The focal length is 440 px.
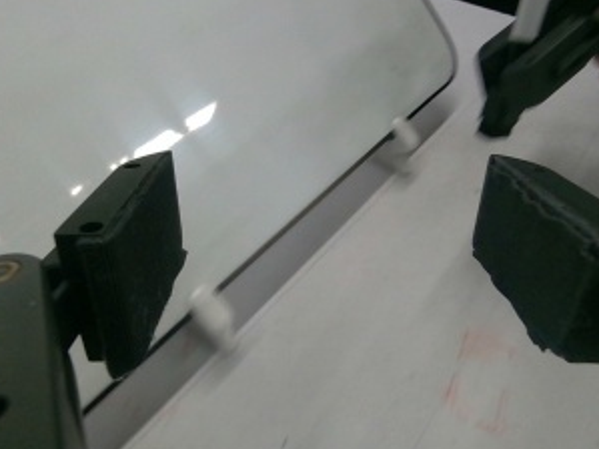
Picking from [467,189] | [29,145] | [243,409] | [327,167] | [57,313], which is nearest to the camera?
[57,313]

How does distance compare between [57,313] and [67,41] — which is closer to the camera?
[57,313]

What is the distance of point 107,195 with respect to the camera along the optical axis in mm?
85

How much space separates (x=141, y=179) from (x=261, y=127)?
14.8 centimetres

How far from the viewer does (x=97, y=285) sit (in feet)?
0.243

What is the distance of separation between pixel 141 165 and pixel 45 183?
101 millimetres

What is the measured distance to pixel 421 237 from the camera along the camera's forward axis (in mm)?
267

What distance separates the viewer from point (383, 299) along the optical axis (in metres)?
0.236

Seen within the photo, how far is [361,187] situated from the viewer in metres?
0.296

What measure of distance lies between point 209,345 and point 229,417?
0.037 meters

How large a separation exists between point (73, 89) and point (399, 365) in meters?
0.195

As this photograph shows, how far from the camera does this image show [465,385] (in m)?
0.204

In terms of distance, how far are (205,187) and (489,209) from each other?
140mm

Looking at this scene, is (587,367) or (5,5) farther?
(587,367)

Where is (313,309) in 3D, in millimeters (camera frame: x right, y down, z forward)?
(7, 45, 231)

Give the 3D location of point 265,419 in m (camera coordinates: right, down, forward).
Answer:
(-0.015, 0.086, 0.192)

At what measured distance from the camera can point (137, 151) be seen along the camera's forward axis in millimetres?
196

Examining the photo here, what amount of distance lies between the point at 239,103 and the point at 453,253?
0.495 feet

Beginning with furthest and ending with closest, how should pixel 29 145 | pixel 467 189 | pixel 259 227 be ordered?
pixel 467 189
pixel 259 227
pixel 29 145

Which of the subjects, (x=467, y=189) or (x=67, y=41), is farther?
(x=467, y=189)

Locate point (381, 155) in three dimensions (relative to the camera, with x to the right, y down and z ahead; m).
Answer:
(0.058, -0.049, 0.305)

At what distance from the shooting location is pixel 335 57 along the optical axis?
10.66 inches

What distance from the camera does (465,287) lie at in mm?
243
